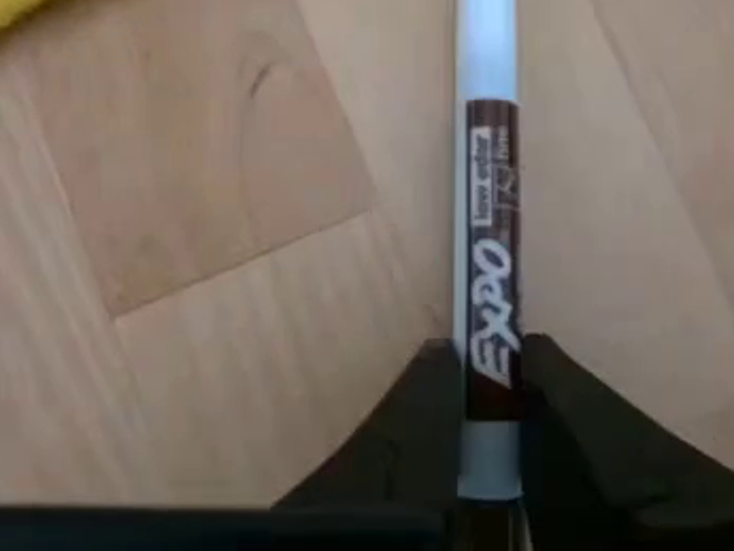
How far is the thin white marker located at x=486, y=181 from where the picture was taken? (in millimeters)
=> 93 millimeters
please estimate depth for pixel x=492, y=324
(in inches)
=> 3.6 inches
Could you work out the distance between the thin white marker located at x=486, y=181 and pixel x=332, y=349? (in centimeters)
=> 3.2 centimeters
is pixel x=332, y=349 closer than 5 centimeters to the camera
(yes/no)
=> No
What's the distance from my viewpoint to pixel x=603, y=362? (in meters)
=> 0.095 meters
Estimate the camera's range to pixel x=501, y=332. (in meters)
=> 0.092 meters
